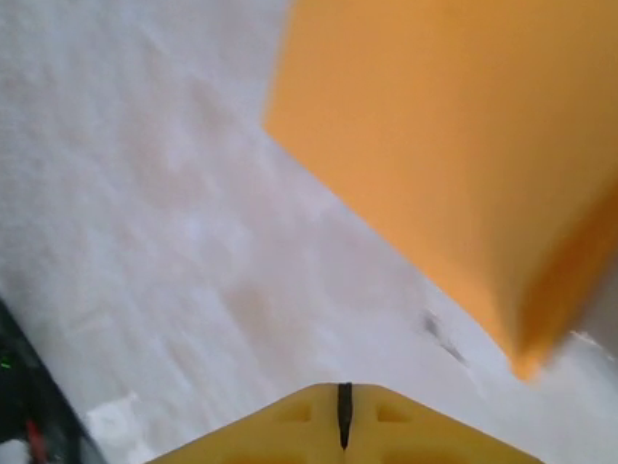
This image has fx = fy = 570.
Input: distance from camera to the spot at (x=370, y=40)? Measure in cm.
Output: From the viewpoint of this photo, the spot at (x=370, y=40) is 12.5 centimetres away.
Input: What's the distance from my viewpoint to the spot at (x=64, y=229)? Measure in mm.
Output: In camera coordinates, the spot at (x=64, y=229) has a depth of 330 millimetres.
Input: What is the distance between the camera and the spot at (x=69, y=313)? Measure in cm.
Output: The spot at (x=69, y=313) has a depth from the camera of 35.6 centimetres.
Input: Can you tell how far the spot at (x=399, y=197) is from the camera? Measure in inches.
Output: Along the camera's viewing axis, the spot at (x=399, y=197) is 5.0 inches out.
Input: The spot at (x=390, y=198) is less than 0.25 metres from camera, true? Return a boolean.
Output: True
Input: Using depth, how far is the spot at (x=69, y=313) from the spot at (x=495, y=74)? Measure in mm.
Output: Straight-line distance, the spot at (x=69, y=313) to the spot at (x=495, y=74): 319 millimetres.
